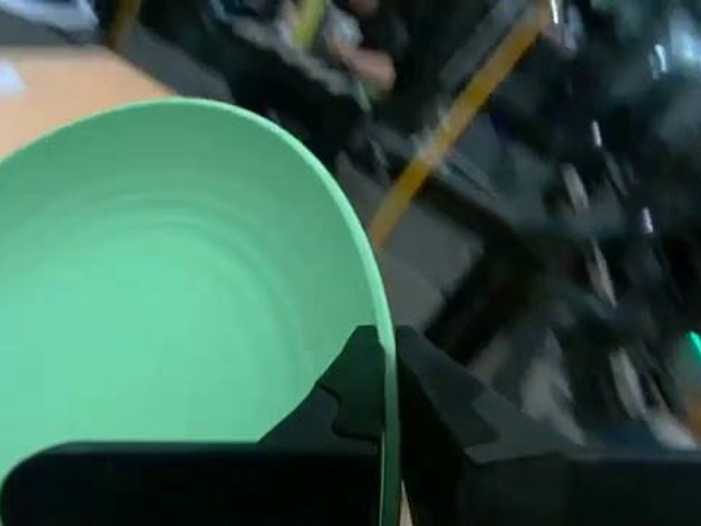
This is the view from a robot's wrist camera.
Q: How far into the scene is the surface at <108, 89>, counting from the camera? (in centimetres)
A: About 110.4 cm.
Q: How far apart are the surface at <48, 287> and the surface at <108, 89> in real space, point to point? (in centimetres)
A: About 109.6 cm.
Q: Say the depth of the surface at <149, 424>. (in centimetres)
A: About 16.7 cm.
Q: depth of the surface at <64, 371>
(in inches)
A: About 7.2 in.
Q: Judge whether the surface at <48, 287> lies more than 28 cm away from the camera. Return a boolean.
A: False
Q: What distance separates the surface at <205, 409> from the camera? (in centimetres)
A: About 16.3 cm.
